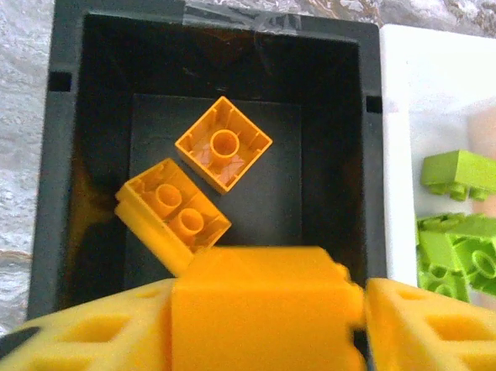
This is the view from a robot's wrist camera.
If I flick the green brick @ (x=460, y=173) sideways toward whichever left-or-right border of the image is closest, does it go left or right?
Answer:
Right
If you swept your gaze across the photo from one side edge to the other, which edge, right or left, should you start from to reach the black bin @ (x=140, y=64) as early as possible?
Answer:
Left
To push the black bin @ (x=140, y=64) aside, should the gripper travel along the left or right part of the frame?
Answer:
Left
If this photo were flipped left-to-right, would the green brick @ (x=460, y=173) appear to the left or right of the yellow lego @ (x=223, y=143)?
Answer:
Left
